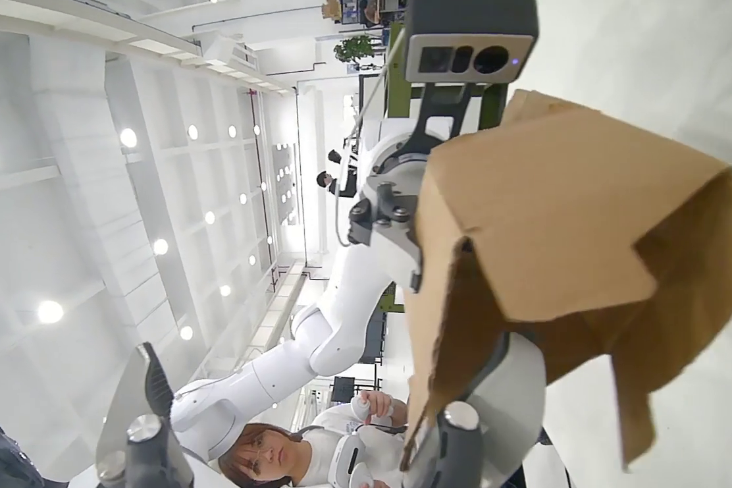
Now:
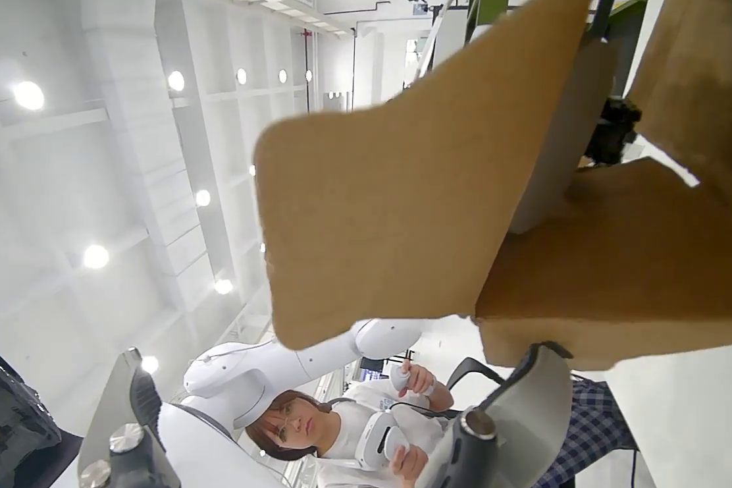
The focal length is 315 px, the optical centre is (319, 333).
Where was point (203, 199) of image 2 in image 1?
[161, 248]
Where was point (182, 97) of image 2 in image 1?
[134, 152]
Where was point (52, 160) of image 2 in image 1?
[2, 218]
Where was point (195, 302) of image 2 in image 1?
[156, 351]
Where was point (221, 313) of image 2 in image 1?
[186, 358]
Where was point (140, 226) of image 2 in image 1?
[96, 279]
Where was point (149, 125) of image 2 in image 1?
[102, 180]
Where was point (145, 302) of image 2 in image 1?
[103, 355]
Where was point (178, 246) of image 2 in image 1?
[137, 295]
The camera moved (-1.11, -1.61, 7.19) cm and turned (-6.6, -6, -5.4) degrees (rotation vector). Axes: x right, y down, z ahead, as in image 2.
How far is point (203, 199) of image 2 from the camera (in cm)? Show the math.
Match in image 1: (161, 248)
Lens distortion: small
With the camera's turn undone = (161, 248) rotated by (6.6, 6, 5.4) degrees = (205, 199)
Shift in x = 205 - 203 = 2 px, too small to triangulate
Depth by eye ≈ 479.3 cm
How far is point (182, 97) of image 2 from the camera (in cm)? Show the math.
Match in image 1: (134, 152)
Lens distortion: too large to triangulate
Depth by eye ≈ 416.0 cm
